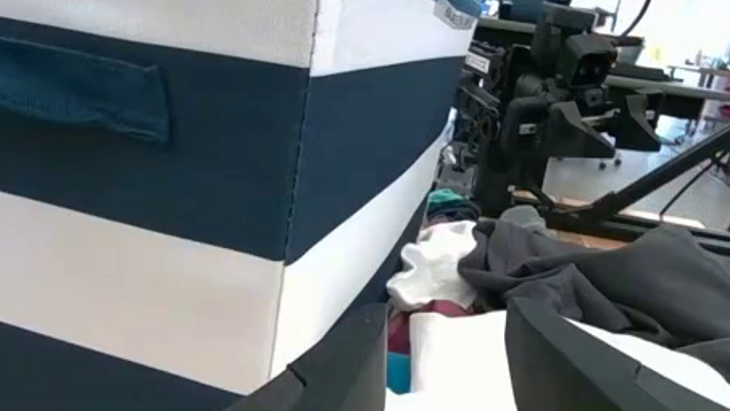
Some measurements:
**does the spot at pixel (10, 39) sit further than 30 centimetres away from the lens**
no

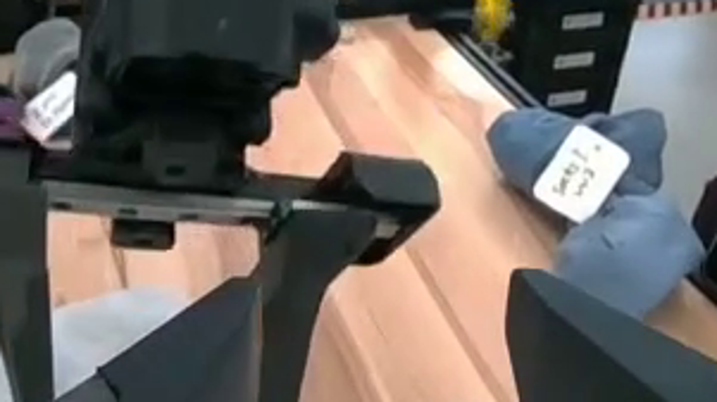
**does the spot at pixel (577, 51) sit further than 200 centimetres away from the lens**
no

